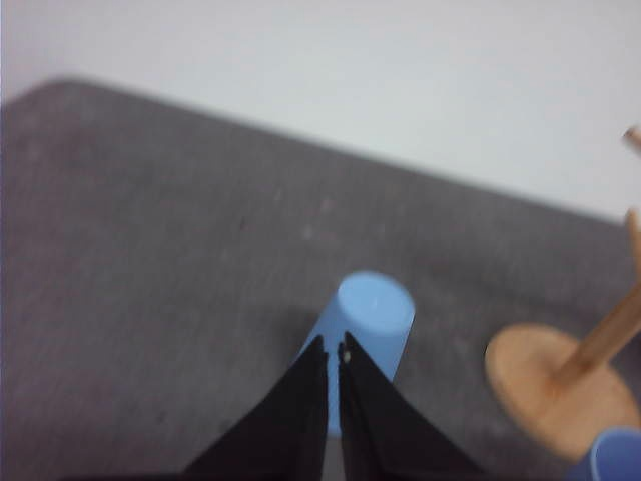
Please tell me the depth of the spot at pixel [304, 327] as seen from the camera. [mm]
roughly 432 millimeters

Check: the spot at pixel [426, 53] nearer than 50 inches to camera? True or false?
true

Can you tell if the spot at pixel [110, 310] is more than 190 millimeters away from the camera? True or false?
true

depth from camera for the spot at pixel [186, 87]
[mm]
roughly 721 millimeters

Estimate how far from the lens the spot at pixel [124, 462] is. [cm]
roughly 30.0 centimeters

